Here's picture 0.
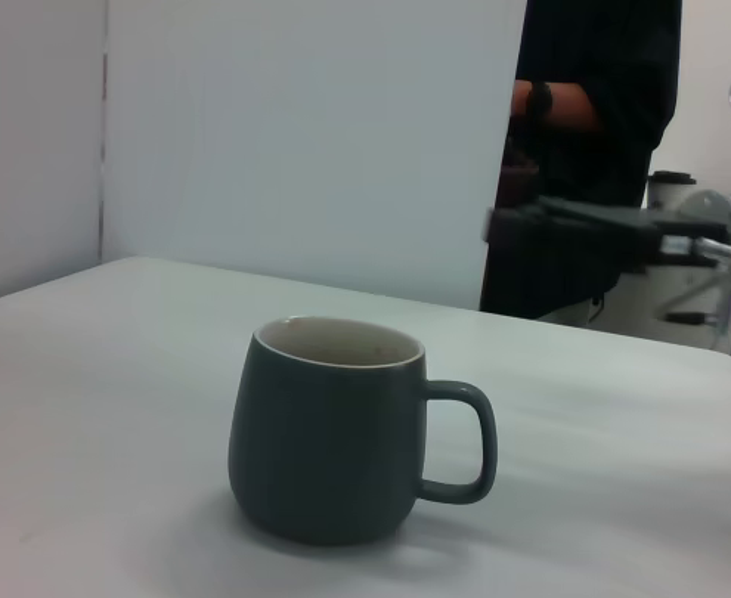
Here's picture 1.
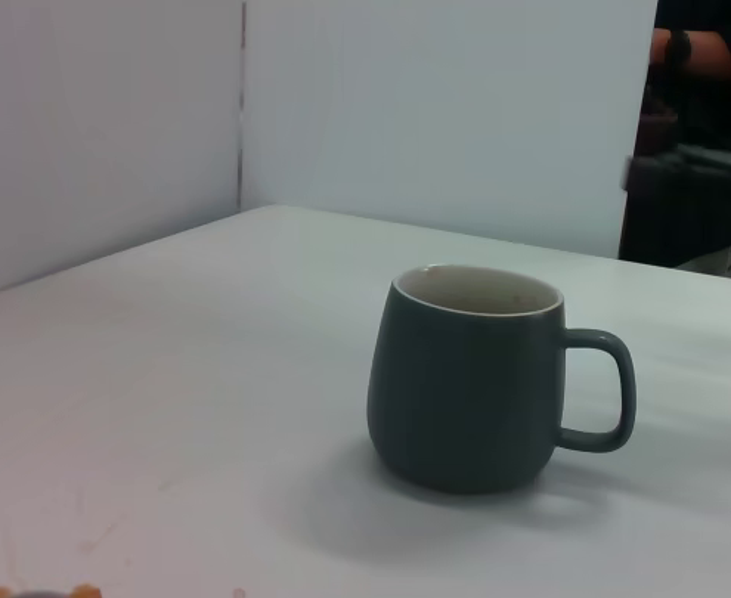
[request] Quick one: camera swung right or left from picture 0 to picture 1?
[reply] left
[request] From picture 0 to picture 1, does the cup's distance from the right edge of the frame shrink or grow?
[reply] shrink
